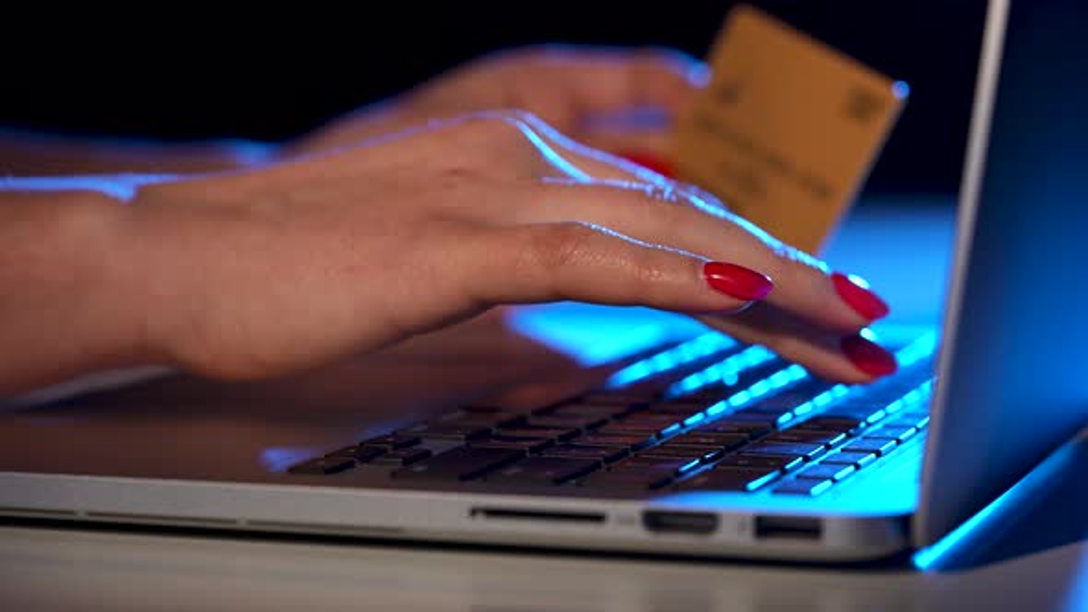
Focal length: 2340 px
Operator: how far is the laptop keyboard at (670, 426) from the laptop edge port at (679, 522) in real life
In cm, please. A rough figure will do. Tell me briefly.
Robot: 8 cm
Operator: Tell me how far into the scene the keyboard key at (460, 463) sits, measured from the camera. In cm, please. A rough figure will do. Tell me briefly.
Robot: Roughly 48 cm.
